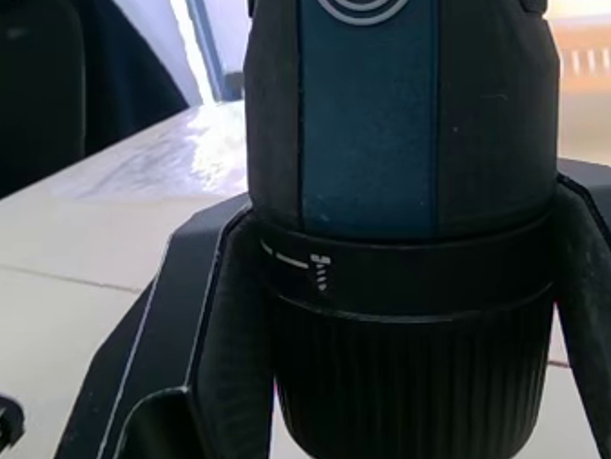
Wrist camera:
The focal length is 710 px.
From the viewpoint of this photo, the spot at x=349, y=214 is 3.0 inches away.
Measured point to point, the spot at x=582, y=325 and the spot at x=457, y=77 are 1.2 inches apart.
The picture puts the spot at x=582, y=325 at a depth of 3.1 inches.
